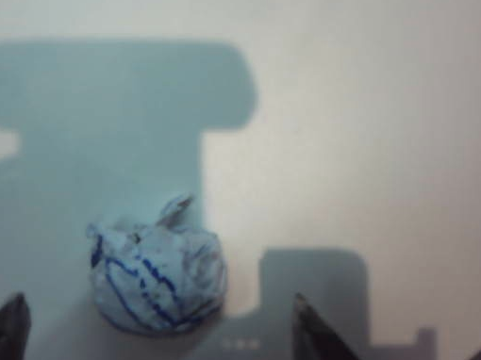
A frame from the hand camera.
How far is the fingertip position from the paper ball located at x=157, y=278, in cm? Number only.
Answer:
0.9
